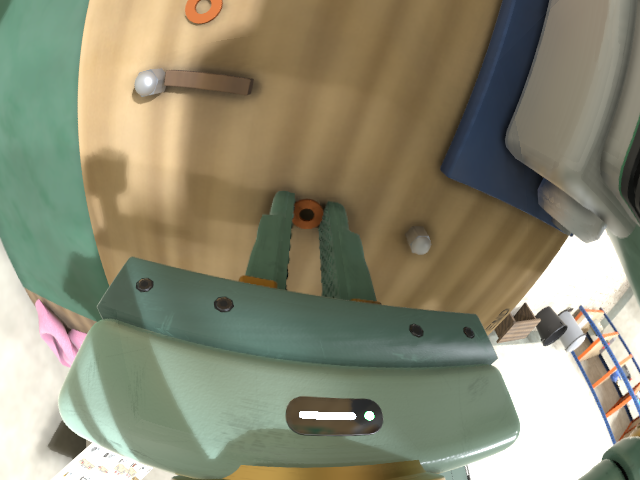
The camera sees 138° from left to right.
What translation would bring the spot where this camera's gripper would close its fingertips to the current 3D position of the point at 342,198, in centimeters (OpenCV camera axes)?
(2.0, -0.7, -0.4)

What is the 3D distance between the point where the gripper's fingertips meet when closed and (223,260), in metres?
0.068

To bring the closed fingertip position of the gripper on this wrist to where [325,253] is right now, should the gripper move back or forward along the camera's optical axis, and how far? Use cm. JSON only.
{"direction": "back", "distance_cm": 3.0}

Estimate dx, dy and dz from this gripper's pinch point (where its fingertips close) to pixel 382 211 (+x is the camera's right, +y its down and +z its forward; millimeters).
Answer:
(44, 0, 2)

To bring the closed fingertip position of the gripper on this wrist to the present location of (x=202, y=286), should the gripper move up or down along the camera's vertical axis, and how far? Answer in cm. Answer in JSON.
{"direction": "down", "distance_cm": 2.8}

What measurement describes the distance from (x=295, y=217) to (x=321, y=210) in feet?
0.051

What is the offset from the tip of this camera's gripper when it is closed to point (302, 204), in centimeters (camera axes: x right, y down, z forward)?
(-0.2, -0.3, -0.6)

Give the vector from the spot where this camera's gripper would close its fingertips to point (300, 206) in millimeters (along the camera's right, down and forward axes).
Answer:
(-4, -2, -5)

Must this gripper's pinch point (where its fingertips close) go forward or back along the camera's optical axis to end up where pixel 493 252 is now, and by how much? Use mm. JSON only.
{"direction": "forward", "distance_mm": 25}

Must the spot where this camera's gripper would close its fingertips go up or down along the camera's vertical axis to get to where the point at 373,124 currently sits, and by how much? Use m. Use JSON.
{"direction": "up", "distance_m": 0.042}

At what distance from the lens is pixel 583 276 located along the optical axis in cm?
149.3

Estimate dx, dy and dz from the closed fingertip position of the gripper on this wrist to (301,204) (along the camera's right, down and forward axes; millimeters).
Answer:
(-3, -3, -6)

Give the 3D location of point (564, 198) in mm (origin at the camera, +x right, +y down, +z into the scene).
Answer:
(129, -22, 96)

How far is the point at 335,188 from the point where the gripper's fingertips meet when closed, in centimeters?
2.1

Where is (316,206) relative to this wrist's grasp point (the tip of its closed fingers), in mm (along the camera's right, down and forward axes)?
(5, -2, -5)

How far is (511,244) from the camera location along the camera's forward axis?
0.173m

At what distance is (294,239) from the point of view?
0.534ft

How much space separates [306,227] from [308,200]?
18mm

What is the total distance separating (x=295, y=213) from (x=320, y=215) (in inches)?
0.56

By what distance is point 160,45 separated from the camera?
91 mm
